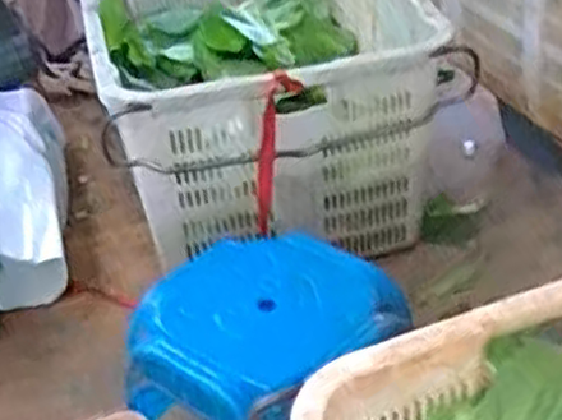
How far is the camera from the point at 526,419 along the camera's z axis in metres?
0.710

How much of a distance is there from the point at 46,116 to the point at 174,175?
489 mm

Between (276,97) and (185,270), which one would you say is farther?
(276,97)

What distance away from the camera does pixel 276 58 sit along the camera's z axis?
1.390 m

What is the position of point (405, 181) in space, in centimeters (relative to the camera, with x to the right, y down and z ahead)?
(17.5, -3.9, 128.1)

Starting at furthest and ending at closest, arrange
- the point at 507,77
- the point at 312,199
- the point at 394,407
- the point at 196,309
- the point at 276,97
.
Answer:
1. the point at 507,77
2. the point at 312,199
3. the point at 276,97
4. the point at 196,309
5. the point at 394,407

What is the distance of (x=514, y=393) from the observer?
0.727 meters

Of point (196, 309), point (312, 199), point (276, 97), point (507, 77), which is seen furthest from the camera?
point (507, 77)

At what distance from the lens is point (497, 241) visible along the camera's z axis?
1492 millimetres

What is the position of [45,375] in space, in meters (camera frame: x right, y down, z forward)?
(-0.318, 0.224, 1.245)

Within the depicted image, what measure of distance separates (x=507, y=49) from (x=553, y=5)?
0.425 ft

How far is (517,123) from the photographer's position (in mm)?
1427

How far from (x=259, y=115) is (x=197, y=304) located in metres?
0.313

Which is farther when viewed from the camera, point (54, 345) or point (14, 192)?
point (14, 192)

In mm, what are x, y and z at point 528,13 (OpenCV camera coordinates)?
(344, -274, 1267)

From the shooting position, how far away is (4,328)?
1.337 m

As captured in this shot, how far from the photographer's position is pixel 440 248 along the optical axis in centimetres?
135.0

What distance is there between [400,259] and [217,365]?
0.509 metres

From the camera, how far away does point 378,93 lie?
3.799 feet

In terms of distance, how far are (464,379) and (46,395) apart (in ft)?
2.222

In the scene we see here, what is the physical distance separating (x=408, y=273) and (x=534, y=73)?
346 mm

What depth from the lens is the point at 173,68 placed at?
55.34 inches

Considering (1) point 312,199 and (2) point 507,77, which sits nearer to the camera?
(1) point 312,199
